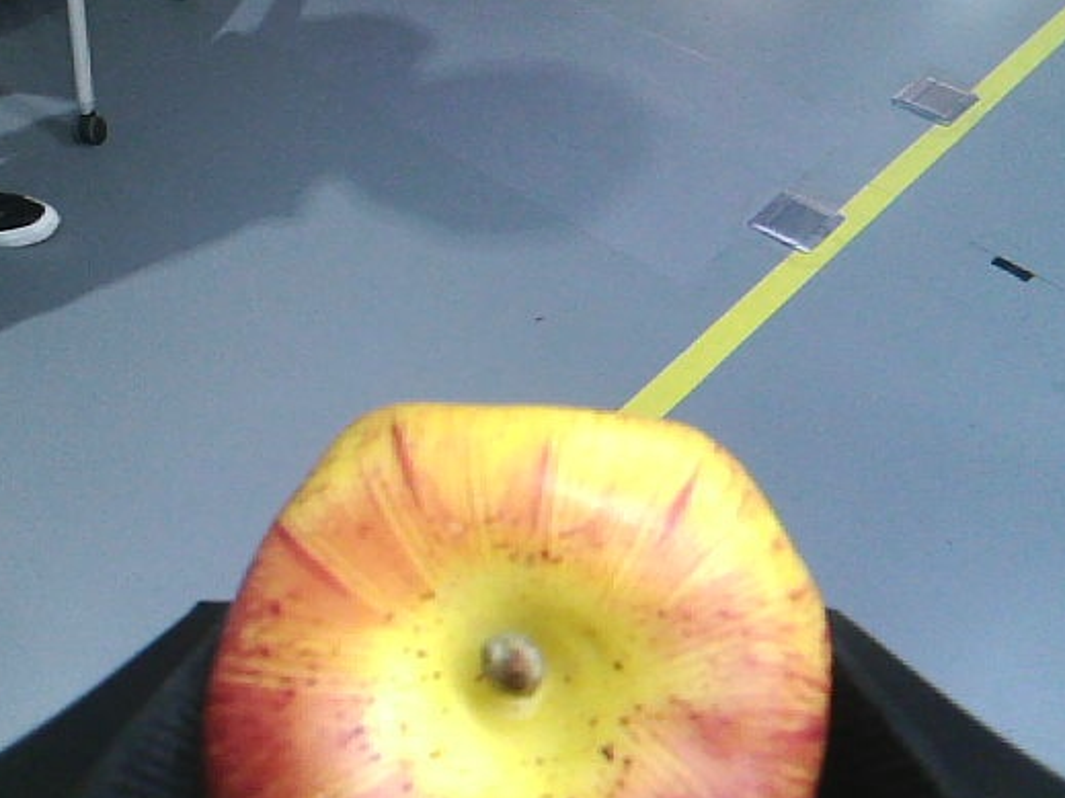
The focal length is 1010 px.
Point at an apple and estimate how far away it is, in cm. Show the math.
Pixel: (518, 694)
Opposite edges: (212, 676), (827, 676)
Apparent size = 827 - 212 = 615 px
Physical size ≈ 6.2 cm
Depth = focal length × physical size / apparent size = 1010 × 6.2 / 615 = 10.2 cm
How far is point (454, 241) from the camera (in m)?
1.732
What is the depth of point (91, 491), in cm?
143.0
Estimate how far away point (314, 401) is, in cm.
151.8
